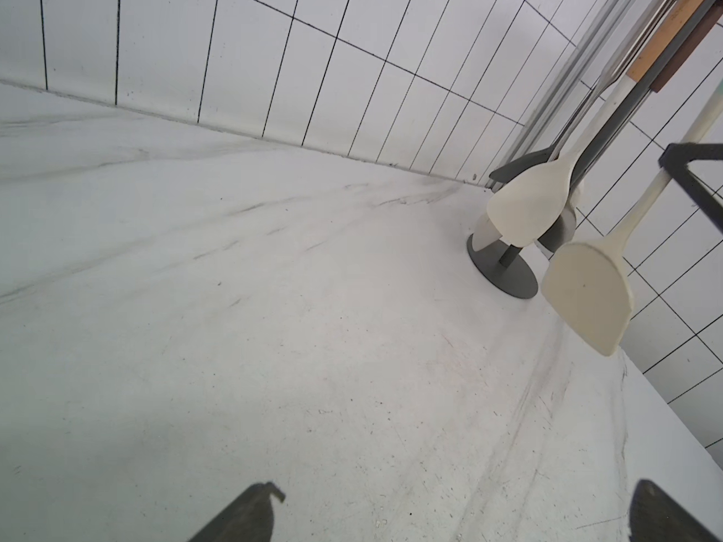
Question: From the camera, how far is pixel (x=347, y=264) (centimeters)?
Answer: About 42.1 cm.

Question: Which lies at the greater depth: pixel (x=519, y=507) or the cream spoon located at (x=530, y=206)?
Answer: Farther: the cream spoon located at (x=530, y=206)

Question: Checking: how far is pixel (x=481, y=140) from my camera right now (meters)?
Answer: Its depth is about 0.749 m.

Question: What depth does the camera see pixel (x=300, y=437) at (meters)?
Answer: Maybe 0.273 m.

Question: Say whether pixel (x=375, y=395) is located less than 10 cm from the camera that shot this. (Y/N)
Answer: N

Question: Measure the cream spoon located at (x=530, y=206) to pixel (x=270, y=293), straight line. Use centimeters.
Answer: Best guess: 34.2 cm.

